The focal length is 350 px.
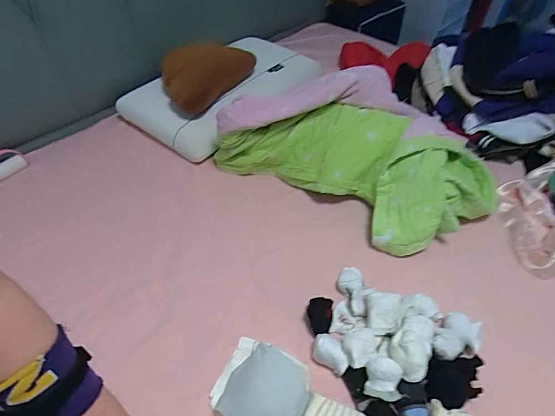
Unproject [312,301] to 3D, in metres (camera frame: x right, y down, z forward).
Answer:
(0.075, 0.200, 0.747)

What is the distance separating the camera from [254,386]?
1.844 ft

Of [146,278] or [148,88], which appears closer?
[146,278]

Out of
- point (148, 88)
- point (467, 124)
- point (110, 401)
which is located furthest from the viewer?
point (148, 88)

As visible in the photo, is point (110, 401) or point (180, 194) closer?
point (110, 401)

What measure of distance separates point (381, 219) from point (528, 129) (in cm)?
55.3

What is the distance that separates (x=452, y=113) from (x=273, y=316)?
79.3 cm

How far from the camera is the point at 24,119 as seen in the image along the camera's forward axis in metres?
1.220

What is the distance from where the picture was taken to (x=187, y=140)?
3.745 ft

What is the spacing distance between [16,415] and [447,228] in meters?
0.836

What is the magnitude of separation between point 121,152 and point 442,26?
87.57 inches

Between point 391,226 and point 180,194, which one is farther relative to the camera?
point 180,194

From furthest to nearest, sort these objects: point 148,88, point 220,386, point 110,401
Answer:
1. point 148,88
2. point 220,386
3. point 110,401

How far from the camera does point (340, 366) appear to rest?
637mm

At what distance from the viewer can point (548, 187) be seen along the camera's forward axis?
3.081 ft

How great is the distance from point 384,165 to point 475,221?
284mm

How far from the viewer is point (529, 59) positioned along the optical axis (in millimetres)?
1014

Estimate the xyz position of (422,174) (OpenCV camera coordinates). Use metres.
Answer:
(0.340, -0.079, 0.813)

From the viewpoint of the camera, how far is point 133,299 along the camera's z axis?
2.551ft

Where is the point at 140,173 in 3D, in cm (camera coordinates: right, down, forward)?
(-45.4, -11.5, 115.3)

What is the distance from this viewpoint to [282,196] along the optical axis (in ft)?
3.247

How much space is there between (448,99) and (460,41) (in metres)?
0.250

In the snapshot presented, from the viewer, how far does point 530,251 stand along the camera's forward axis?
83.2 centimetres
